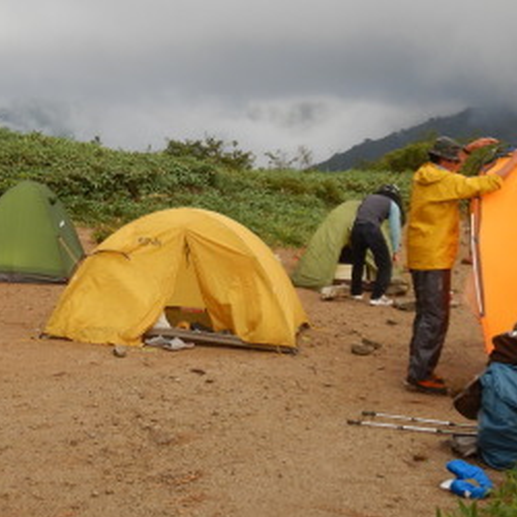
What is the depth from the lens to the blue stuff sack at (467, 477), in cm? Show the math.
Opposite edges: (445, 467), (494, 486)
Actual span across the line of sight ≈ 31.0 cm
Span in pixels = √((494 - 445)² + (486 - 467)²) = 53 px
Focal length ≈ 760 px
Distance from the camera = focal length × actual span / span in pixels = 760 × 31.0 / 53 = 444.5 cm
